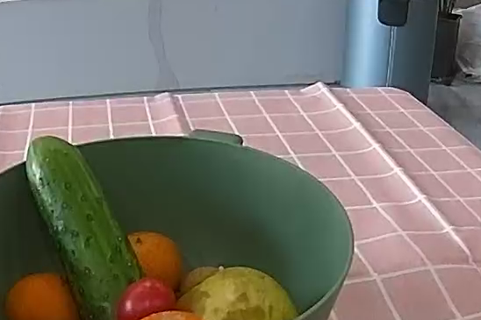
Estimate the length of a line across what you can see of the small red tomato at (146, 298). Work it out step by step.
True size: about 2.7 cm
Edge pixels: (117, 313), (169, 287)
Apparent size = sqrt((169 - 117)^2 + (313 - 287)^2) = 58 px
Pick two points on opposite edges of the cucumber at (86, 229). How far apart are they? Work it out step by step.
True size: about 3.3 cm
Edge pixels: (54, 242), (115, 218)
Apparent size = sqrt((115 - 54)^2 + (242 - 218)^2) = 66 px
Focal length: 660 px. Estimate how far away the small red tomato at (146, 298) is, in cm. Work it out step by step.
Depth = focal length * true size / apparent size = 660 * 2.7 / 58 = 30.7 cm
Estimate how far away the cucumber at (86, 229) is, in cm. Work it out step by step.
Depth = focal length * true size / apparent size = 660 * 3.3 / 66 = 33.0 cm
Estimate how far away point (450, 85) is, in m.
1.913
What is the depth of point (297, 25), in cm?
180.3
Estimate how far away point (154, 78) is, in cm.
185.4
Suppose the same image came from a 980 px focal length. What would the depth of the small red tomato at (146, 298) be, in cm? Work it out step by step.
Depth = focal length * true size / apparent size = 980 * 2.7 / 58 = 45.6 cm
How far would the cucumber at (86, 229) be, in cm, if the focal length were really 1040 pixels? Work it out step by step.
Depth = focal length * true size / apparent size = 1040 * 3.3 / 66 = 52.0 cm
